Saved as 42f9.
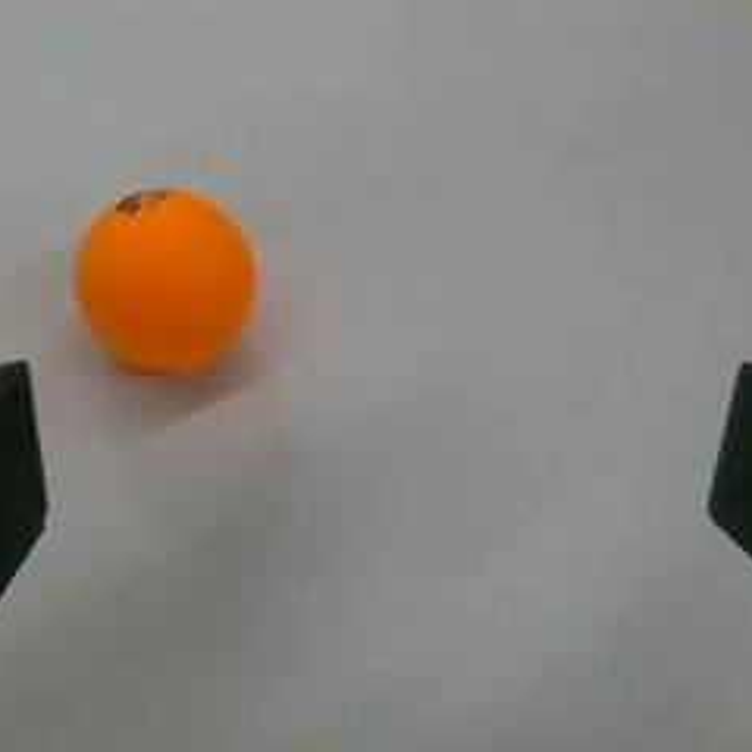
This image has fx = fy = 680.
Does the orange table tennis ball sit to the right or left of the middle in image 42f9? left
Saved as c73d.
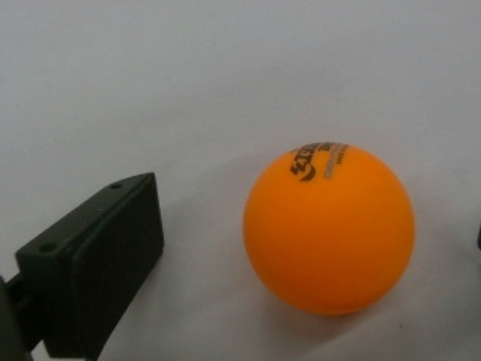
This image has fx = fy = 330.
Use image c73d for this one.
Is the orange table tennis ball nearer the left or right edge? right
